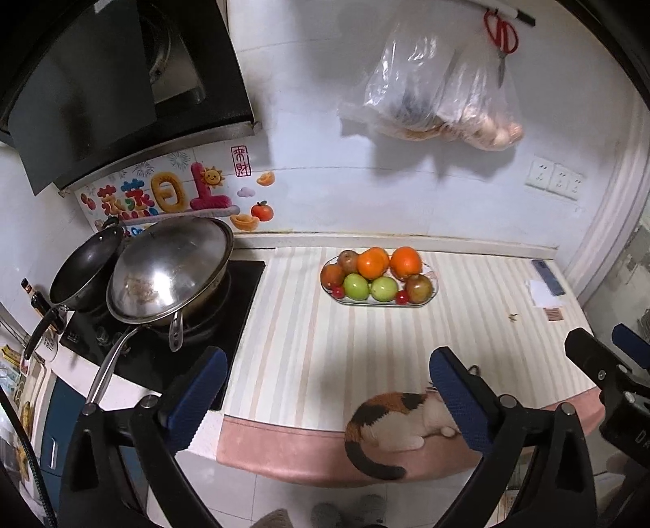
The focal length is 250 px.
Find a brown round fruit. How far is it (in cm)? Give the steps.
Location: (332, 275)
Endpoints: (320, 281), (343, 270)
Size in the image = √((343 - 320)² + (281 - 270)²) = 25 px
Physical size ≈ 5.4 cm
Distance = focal length · physical size / size in the image = 250 · 5.4 / 25 = 54.0 cm
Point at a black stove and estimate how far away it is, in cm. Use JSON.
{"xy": [150, 365], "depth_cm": 43.4}
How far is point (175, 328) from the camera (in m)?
0.310
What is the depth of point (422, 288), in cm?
49.6
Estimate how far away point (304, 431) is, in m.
0.364
